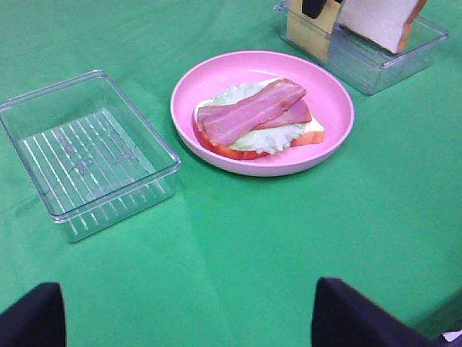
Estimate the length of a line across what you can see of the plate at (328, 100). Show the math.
Physical span: about 20.9 cm
Edge pixels: (172, 113), (354, 113)
Span in pixels = 354 - 172 = 182 px
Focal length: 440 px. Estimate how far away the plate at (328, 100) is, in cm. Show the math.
Depth = focal length * physical span / span in pixels = 440 * 20.9 / 182 = 50.5 cm
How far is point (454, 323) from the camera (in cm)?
42.9
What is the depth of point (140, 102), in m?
0.573
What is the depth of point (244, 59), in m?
0.582
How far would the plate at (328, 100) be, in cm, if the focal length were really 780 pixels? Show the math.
Depth = focal length * physical span / span in pixels = 780 * 20.9 / 182 = 89.6 cm
